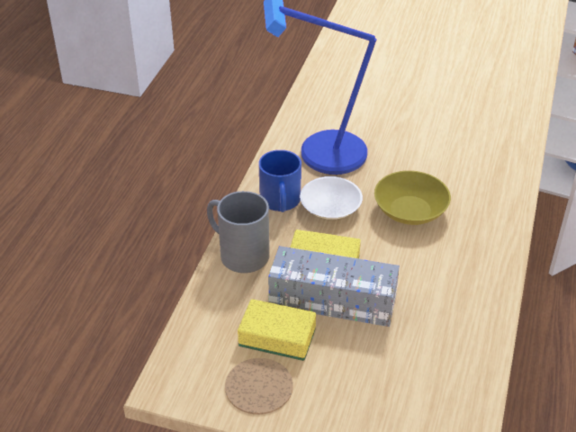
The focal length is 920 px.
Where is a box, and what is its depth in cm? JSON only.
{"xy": [334, 285], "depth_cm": 141.0}
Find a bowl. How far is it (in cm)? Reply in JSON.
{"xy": [331, 197], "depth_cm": 165.9}
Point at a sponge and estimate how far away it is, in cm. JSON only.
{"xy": [276, 329], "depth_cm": 138.5}
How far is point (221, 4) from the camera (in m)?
3.979
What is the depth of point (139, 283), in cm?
275.6
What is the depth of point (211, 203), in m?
1.522
